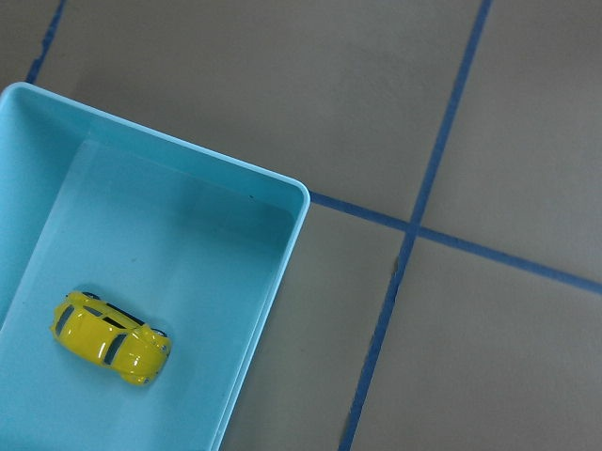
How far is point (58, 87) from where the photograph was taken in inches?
17.01

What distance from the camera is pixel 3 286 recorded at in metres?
0.391

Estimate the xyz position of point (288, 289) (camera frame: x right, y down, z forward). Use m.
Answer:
(-0.013, 0.062, 0.407)

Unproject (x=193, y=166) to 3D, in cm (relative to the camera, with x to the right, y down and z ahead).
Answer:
(-9.5, -5.0, 38.0)

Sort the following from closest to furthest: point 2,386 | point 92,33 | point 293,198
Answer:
point 293,198 < point 2,386 < point 92,33

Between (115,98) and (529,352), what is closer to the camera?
(529,352)

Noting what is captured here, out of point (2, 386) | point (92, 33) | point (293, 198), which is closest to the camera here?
point (293, 198)

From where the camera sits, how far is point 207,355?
1.302ft

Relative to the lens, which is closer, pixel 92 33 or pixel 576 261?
pixel 576 261

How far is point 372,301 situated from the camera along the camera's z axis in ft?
1.329

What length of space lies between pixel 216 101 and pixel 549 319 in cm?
37.8

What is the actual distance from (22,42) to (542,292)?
1.854 feet

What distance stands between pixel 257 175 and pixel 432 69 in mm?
227

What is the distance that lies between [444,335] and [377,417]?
0.096 meters

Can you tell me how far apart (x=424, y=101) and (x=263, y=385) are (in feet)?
1.022

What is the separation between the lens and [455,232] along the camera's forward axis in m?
0.412

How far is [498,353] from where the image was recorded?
1.307ft

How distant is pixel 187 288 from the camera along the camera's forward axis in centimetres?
40.4

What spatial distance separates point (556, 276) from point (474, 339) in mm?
98

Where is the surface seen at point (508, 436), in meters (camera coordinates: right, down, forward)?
(0.186, 0.192, 0.390)

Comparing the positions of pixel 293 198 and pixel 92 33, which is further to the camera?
pixel 92 33

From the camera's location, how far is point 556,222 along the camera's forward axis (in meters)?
0.411

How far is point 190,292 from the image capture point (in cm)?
40.4
